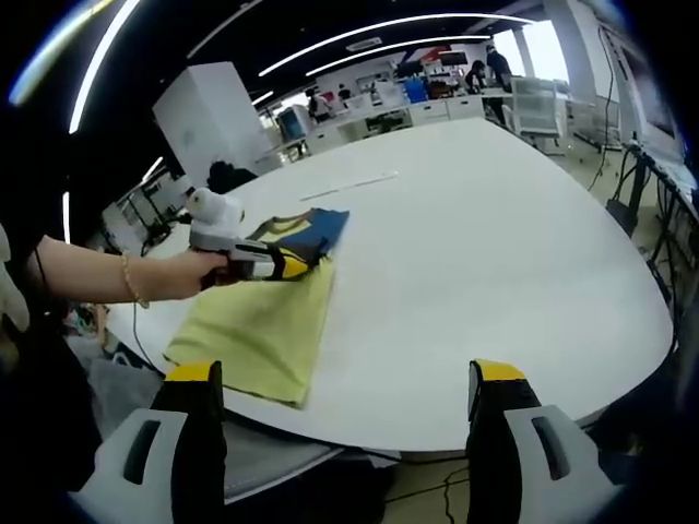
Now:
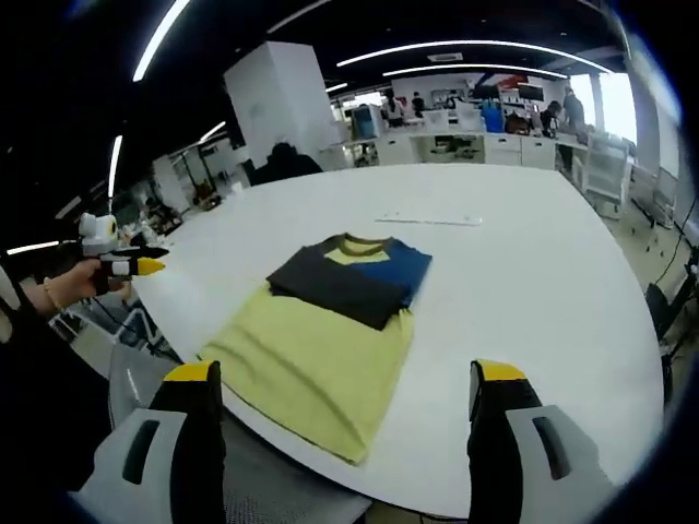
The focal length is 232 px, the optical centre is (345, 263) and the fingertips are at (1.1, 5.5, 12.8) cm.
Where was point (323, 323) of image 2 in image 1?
[261, 293]
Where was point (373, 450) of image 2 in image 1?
[312, 388]
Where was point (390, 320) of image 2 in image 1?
[313, 271]
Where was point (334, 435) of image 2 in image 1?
[276, 382]
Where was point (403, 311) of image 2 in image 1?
[323, 260]
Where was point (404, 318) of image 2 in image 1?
[324, 265]
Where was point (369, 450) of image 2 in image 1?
[308, 388]
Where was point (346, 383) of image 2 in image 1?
[281, 333]
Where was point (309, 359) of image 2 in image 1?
[251, 325]
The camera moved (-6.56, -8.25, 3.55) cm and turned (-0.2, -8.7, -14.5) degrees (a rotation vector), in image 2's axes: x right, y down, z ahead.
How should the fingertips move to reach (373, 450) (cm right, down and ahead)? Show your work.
In image 1: (312, 388)
Lens distortion: too large to triangulate
Depth ≈ 19.7 cm
Right of the camera ≈ 3.2 cm
Down from the camera ≈ 21.2 cm
From the fingertips = (right, down, depth) - fingertips = (3.2, 21.2, 19.7) - (1.1, 5.5, 12.8) = (2.1, 15.7, 6.9) cm
Would the fingertips close on that exact spot? no
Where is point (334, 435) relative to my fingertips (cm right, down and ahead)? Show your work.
In image 1: (276, 382)
Lens distortion: too large to triangulate
Depth ≈ 22.1 cm
Right of the camera ≈ -1.3 cm
Down from the camera ≈ 20.5 cm
From the fingertips = (right, down, depth) - fingertips = (-1.3, 20.5, 22.1) - (1.1, 5.5, 12.8) = (-2.4, 15.0, 9.3) cm
Would the fingertips close on that exact spot? no
